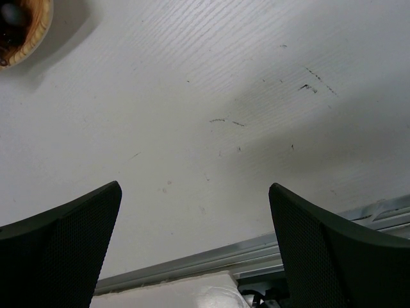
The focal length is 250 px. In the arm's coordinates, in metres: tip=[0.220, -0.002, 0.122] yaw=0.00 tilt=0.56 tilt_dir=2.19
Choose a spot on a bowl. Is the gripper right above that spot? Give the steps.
Bowl: pixel (23, 31)
Going straight down, the gripper lands at: (238, 129)
Gap right in the image ≈ -0.222 m
Gap up in the image ≈ 0.086 m
Image right, in the arm's axes = (cos(yaw), sin(yaw)) = (cos(0.00), sin(0.00)) = (1.000, 0.000)
Image up, in the arm's axes = (-sin(yaw), cos(yaw)) = (0.000, 1.000)
Move = gap right * image right + gap up * image up = -0.222 * (1.000, 0.000) + 0.086 * (0.000, 1.000) = (-0.222, 0.086) m
New position = tip + move = (0.220, -0.002) + (-0.222, 0.086) = (-0.002, 0.084) m
Length of the move = sqrt((-0.222)^2 + 0.086^2) = 0.238 m
Lined up (within 0.02 m)? 0.238 >= 0.02, so no
